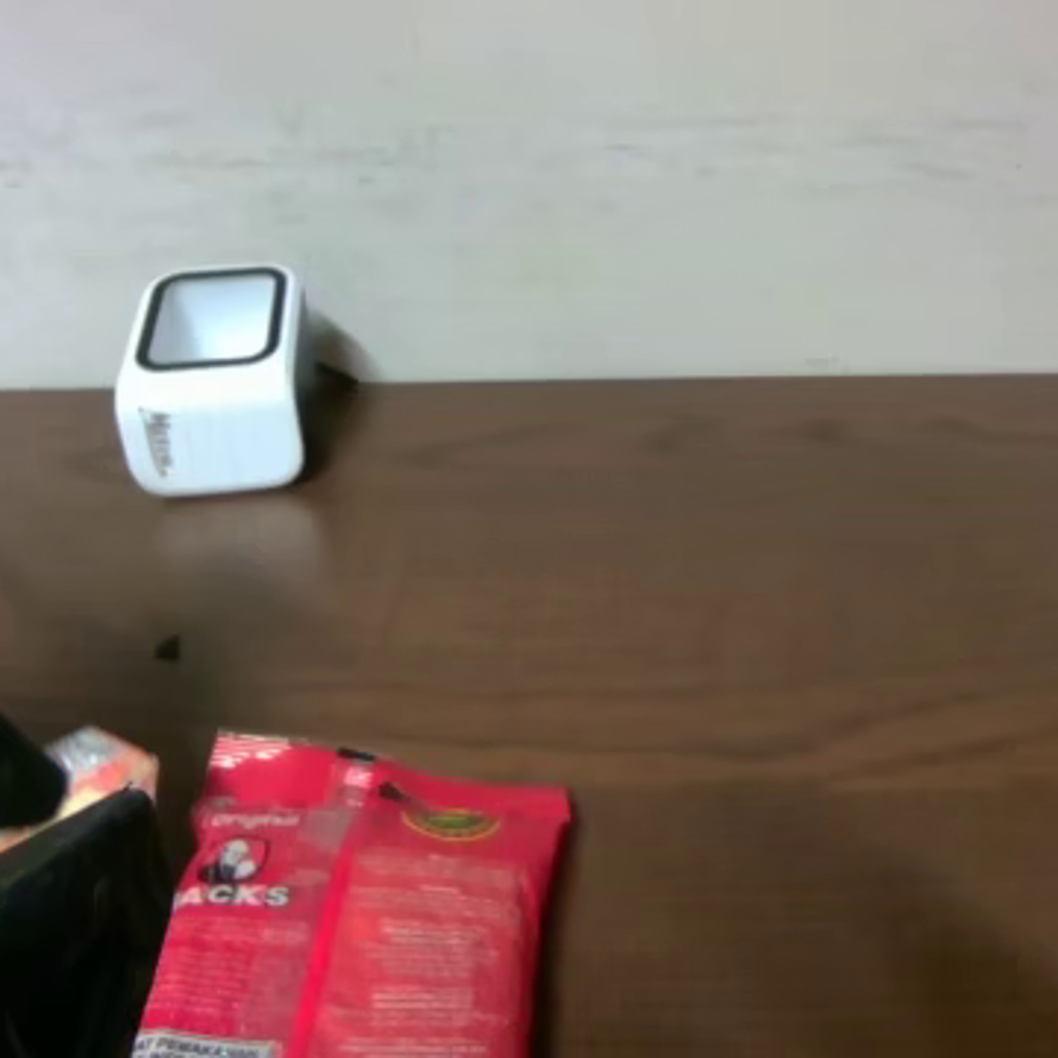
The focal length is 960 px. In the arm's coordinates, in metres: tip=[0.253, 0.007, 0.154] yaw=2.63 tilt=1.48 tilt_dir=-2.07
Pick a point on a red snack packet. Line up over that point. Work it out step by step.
Red snack packet: pixel (362, 891)
Spot straight below the gripper: below the picture
Offset right in the picture ≈ -0.076 m
Offset up in the picture ≈ 0.098 m
Picture right, in the arm's axes = (cos(yaw), sin(yaw)) = (cos(2.63), sin(2.63)) = (-0.872, 0.490)
Picture up, in the arm's axes = (-sin(yaw), cos(yaw)) = (-0.490, -0.872)
Move = offset right × picture right + offset up × picture up = -0.076 × (-0.872, 0.490) + 0.098 × (-0.490, -0.872) = (0.018, -0.123) m
New position = tip + move = (0.253, 0.007) + (0.018, -0.123) = (0.271, -0.116) m
Length of the move = √(0.018² + (-0.123)²) = 0.124 m
Lined up before the move (within 0.02 m)? 0.124 ≥ 0.02, so no
